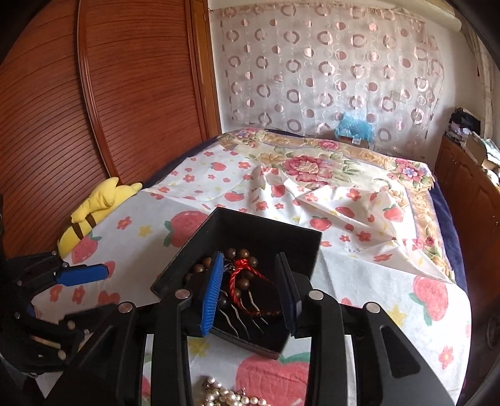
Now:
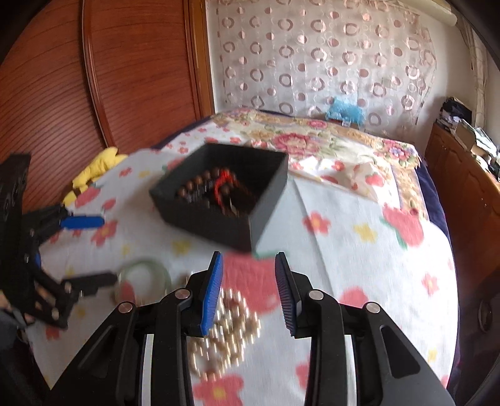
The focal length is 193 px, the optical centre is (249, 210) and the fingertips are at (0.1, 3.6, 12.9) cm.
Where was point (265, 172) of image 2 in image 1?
[289, 247]
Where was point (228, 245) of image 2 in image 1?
[251, 351]
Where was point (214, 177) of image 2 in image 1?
[229, 260]
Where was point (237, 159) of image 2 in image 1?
[255, 229]
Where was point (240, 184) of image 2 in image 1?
[262, 275]
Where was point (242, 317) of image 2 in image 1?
out of view
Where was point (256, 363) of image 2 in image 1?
out of view
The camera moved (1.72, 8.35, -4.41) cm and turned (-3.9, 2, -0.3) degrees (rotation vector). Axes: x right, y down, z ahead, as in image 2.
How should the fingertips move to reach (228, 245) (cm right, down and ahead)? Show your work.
Same point in image 1: (251, 351)
Lens distortion: too large to triangulate
Depth by eye ≈ 19.8 cm
Right of the camera = (x − centre x) × depth / focal length = (228 − 249) × 19.8 / 193 = -2.2 cm
Down from the camera = (y − centre y) × depth / focal length = (245 − 210) × 19.8 / 193 = 3.6 cm
Offset = (right, down, depth) − fingertips = (-2.2, 3.6, 19.8) − (0.1, 3.6, 12.9) = (-2.3, 0.0, 6.9) cm
Would closing now pinch that exact spot? no
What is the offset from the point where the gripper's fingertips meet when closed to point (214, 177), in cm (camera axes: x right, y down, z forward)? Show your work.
Same point in image 1: (229, 260)
Lens distortion: small
With the camera's turn undone = (229, 260) rotated by (3.9, -2, 0.3) degrees = (222, 246)
Disparity in y = 246 − 177 = 69 px
Pixels from centre = 246 − 210 = 36 px
Depth = (focal length × move down − pixels from centre × move ahead) / disparity = (193 × 8.35 − 36 × (-4.41)) / 69 = (1611.55 − (-158.76)) / 69 = 1770.31 / 69 = 25.7 cm
Right of the camera = (x − centre x) × depth / focal length = (214 − 249) × 25.7 / 193 = -4.7 cm
Down from the camera = (y − centre y) × depth / focal length = (177 − 210) × 25.7 / 193 = -4.4 cm
Offset = (right, down, depth) − fingertips = (-4.7, -4.4, 25.7) − (0.1, 3.6, 12.9) = (-4.8, -8.0, 12.8) cm
Would closing now pinch that exact spot? no
